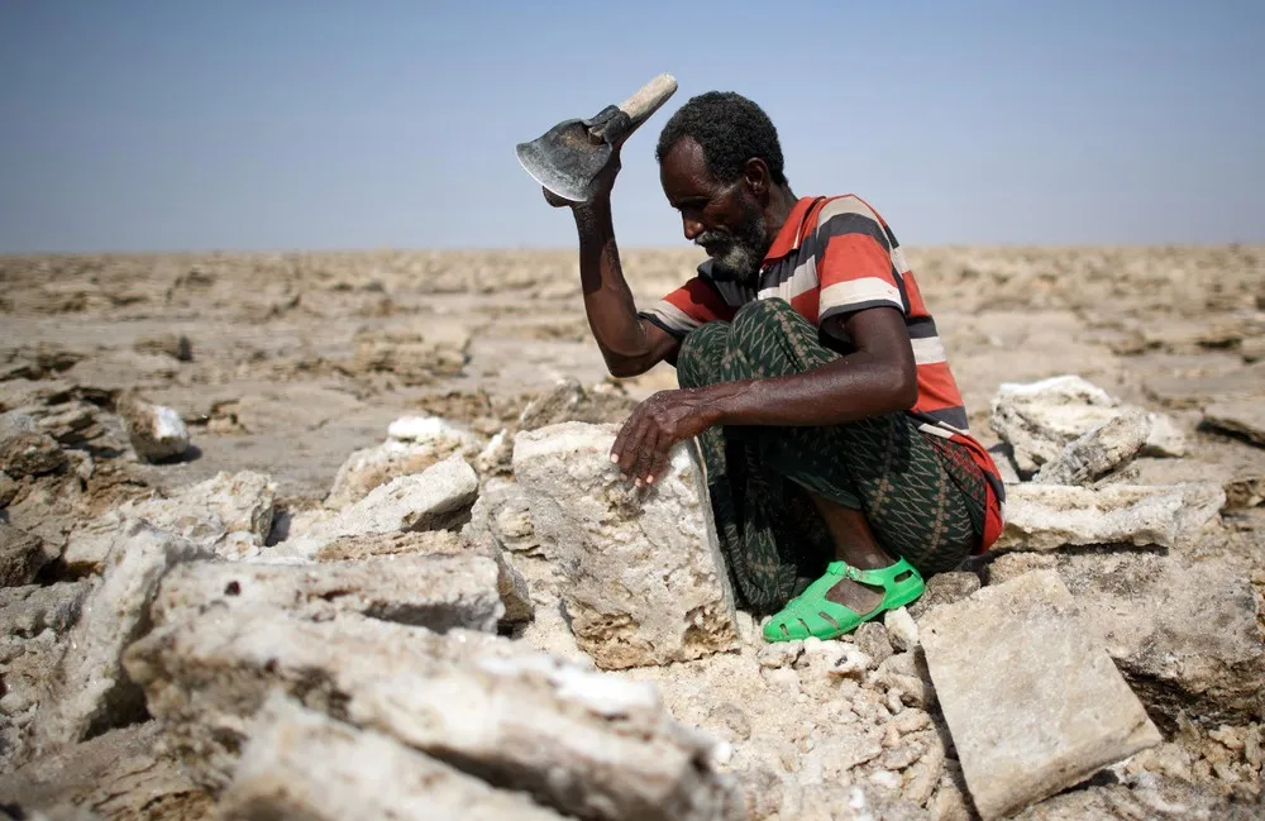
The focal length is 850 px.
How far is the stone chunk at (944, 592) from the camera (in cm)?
255.9
